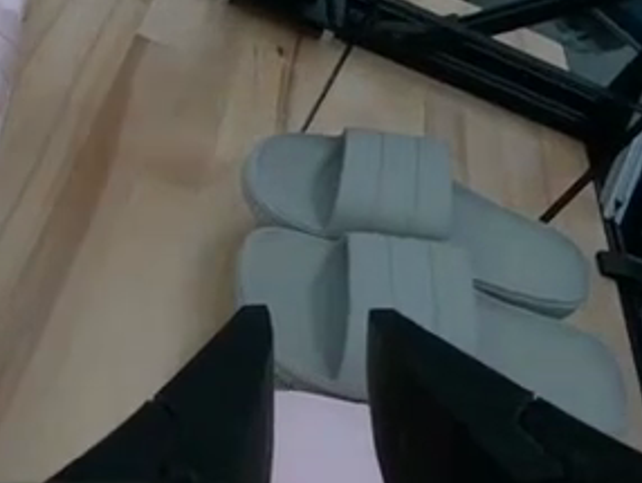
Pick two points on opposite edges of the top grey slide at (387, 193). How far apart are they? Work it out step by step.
Real size ≈ 25.2 cm
Edge pixels: (253, 151), (582, 256)
Apparent size = √((582 − 253)² + (256 − 151)²) = 345 px
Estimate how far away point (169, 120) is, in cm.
58.2
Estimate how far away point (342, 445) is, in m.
0.368
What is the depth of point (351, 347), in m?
0.395
